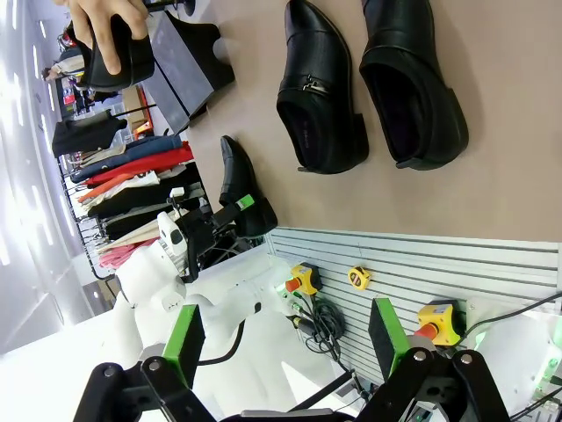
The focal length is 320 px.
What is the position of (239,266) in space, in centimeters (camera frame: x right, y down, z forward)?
(-28.9, 35.6, 218.9)

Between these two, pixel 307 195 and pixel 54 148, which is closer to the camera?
pixel 307 195

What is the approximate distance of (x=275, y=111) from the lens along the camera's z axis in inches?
24.01

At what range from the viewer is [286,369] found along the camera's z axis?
1283 millimetres

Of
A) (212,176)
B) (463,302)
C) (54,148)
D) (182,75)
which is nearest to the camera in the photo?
(463,302)

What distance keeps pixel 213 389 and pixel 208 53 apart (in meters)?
1.272

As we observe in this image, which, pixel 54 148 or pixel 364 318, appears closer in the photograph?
pixel 364 318

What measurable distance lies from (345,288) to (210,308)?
420mm

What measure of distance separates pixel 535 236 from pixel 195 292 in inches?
79.69

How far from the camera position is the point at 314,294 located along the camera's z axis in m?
1.036

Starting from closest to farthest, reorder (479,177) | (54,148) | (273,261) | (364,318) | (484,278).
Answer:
(479,177) < (484,278) < (364,318) < (273,261) < (54,148)

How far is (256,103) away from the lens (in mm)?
655

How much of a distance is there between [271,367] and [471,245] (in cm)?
110.8

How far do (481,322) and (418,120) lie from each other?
16.01 inches

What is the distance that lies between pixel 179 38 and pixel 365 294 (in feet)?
2.583

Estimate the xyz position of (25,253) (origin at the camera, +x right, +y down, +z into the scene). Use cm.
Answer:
(-316.5, 46.9, 301.9)

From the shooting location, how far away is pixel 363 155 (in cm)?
44.4

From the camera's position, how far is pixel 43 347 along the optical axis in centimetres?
121.2

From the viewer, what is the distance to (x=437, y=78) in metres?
0.266

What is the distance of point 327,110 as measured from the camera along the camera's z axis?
1.289ft

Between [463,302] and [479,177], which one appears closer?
[479,177]

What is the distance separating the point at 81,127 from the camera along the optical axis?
1689 millimetres

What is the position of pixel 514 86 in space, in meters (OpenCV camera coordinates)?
(0.233, -0.129, 0.238)
